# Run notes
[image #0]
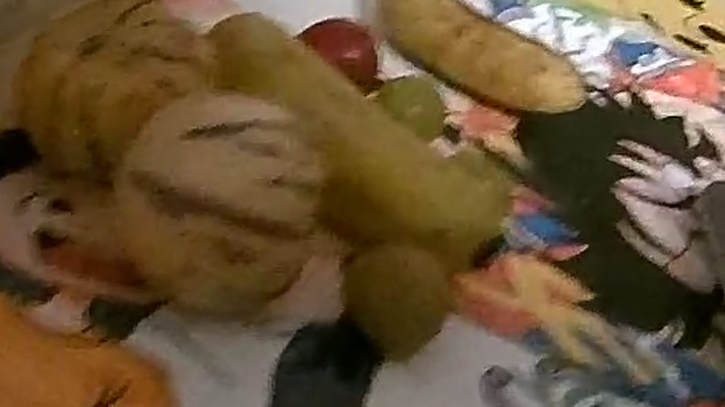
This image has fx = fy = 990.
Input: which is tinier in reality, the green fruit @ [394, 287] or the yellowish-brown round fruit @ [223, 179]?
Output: green fruit
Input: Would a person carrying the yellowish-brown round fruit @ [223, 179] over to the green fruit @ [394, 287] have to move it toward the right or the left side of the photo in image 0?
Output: right
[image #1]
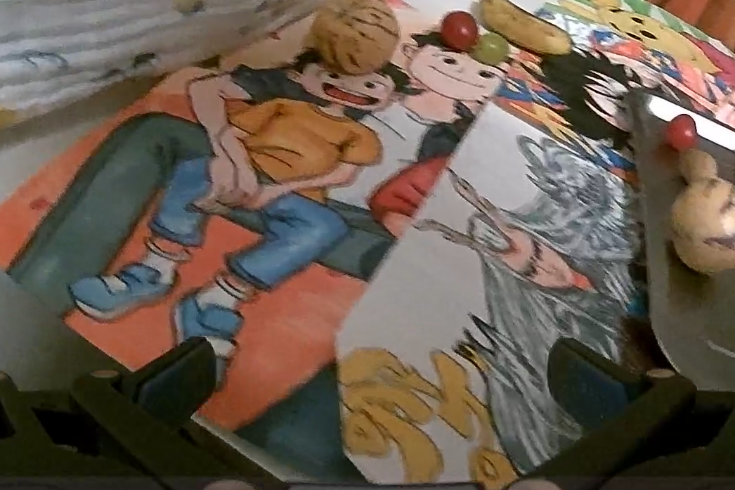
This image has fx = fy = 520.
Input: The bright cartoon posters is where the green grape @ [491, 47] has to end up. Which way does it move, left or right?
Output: left
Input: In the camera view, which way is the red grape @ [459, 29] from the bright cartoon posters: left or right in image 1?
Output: right
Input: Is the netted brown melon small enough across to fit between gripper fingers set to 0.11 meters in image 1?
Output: Yes
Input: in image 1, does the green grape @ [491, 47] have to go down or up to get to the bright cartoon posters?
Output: down
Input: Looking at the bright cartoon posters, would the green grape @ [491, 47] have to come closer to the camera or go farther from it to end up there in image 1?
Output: closer
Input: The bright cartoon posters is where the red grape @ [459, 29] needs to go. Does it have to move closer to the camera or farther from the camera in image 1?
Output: closer
